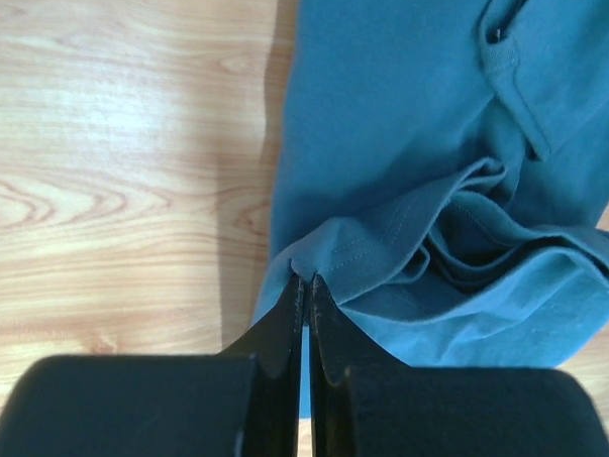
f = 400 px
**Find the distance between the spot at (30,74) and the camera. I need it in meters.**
Close to 0.138 meters.

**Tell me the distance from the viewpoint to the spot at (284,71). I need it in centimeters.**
About 15.7 centimeters.

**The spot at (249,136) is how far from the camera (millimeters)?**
Somewhere near 168 millimeters.

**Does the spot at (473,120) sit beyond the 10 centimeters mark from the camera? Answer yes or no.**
yes

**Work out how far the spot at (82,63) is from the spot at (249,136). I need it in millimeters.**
I get 66 millimeters.

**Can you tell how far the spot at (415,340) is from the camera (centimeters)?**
Approximately 20.7 centimeters.

